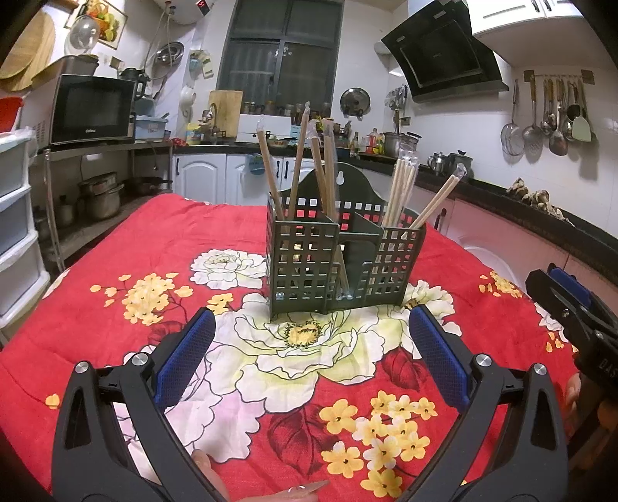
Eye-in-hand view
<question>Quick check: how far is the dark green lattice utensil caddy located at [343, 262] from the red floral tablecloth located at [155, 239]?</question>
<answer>Best guess: 33.5cm.</answer>
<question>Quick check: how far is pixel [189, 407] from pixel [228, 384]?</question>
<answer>Best guess: 4.0cm.</answer>
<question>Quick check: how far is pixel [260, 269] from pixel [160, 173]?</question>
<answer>Best guess: 164.5cm.</answer>
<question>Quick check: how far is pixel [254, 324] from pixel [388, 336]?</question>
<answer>Best guess: 13.9cm.</answer>
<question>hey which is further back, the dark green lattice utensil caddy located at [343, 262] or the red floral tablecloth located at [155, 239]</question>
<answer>I think the red floral tablecloth.</answer>
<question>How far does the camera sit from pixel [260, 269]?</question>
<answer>32.8cm, roughly.</answer>
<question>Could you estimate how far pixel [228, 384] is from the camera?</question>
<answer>About 15.7cm from the camera.</answer>
